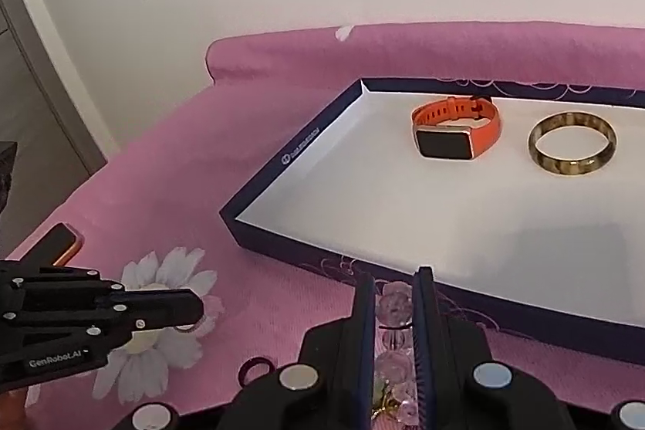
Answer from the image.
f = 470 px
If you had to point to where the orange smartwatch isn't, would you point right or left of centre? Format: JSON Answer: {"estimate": "left"}
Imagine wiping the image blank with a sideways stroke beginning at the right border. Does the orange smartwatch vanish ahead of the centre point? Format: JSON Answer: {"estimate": "yes"}
